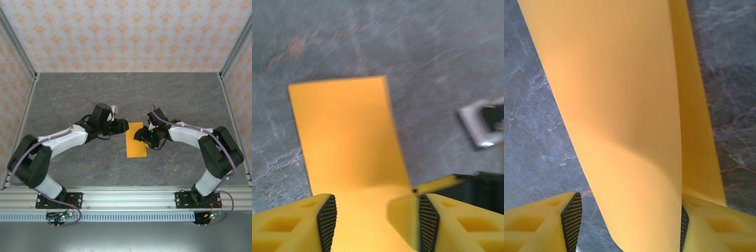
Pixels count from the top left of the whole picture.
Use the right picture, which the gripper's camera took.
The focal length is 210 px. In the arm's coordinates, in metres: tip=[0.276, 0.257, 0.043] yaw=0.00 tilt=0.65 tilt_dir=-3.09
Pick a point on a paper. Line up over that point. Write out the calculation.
Paper: pixel (623, 105)
Spot straight below the gripper: (652, 172)
Gap right in the image ≈ -0.020 m
Gap up in the image ≈ 0.034 m
Image right, in the arm's axes = (cos(yaw), sin(yaw)) = (cos(0.00), sin(0.00)) = (1.000, 0.000)
Image up, in the arm's axes = (-sin(yaw), cos(yaw)) = (0.000, 1.000)
Move = gap right × image right + gap up × image up = -0.020 × (1.000, 0.000) + 0.034 × (0.000, 1.000) = (-0.020, 0.034) m
New position = tip + move = (0.276, 0.257) + (-0.020, 0.034) = (0.256, 0.291) m
Length of the move = √((-0.020)² + 0.034²) = 0.039 m
Lined up to begin with (within 0.02 m)? 0.039 ≥ 0.02, so no
